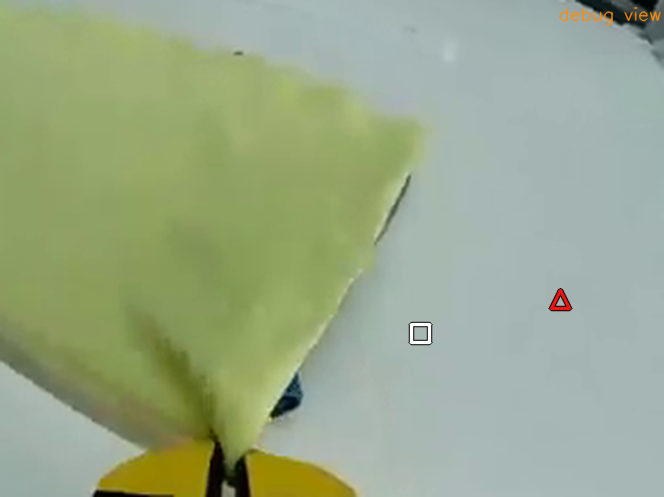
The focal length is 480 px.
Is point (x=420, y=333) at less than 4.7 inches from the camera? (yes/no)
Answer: no
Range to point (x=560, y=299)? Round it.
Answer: 8 inches
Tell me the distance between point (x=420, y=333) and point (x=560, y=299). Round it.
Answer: 3 inches
